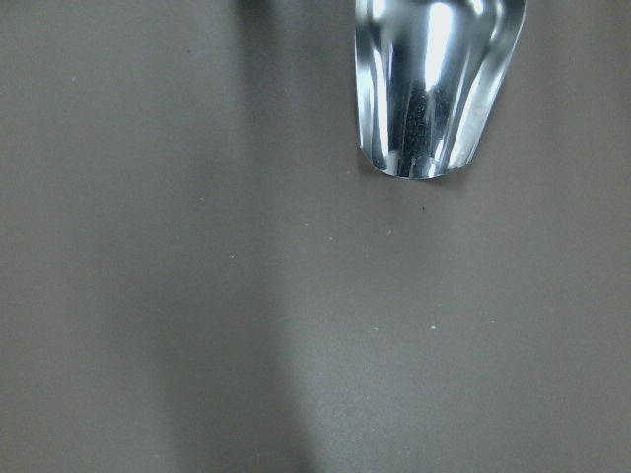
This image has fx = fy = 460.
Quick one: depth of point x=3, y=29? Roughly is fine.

30 cm.

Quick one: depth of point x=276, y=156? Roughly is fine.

30 cm.

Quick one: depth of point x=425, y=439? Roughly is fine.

31 cm.

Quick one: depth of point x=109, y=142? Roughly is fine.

31 cm.

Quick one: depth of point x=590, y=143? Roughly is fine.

30 cm.

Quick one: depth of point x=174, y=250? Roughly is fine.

31 cm.

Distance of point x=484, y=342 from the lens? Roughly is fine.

31 cm.

